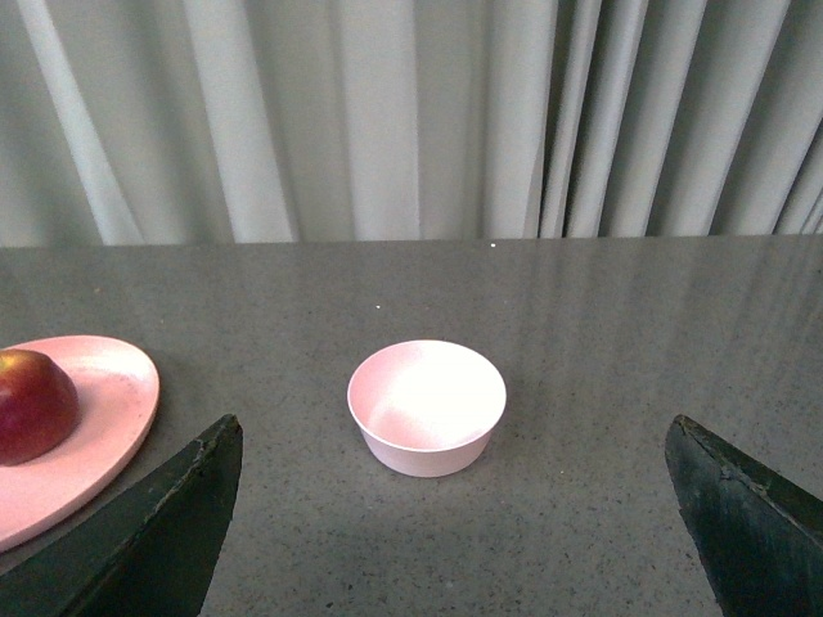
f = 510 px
Prompt: what's the x/y/z offset of the apple from the fingertips in metres? camera axes: x right, y down, z forward
Response: (-0.289, 0.038, 0.281)

